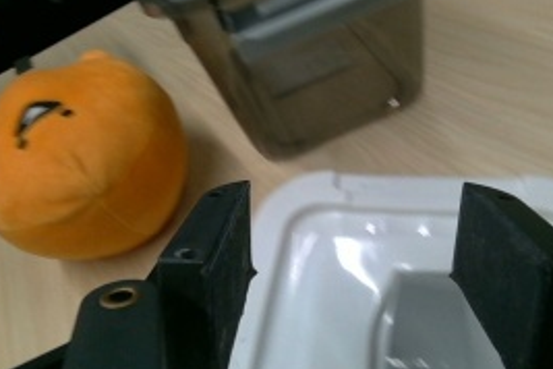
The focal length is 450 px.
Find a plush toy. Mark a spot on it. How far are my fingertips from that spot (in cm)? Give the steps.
Where the fingertips would meet: pixel (346, 208), depth ≈ 11.2 cm
Plush toy: pixel (83, 158), depth ≈ 22.5 cm
Ahead = object depth - fingertip depth = 22.5 - 11.2 = 11.3 cm
Right of the fingertips ≈ -12.2 cm
Down from the fingertips ≈ -1.8 cm
Straight-line distance = sqrt(ahead^2 + right^2 + down^2) = sqrt(11.3^2 + (-12.2)^2 + (-1.8)^2) = 16.7 cm
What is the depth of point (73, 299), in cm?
27.4
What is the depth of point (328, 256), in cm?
20.5
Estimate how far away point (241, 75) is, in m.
0.25
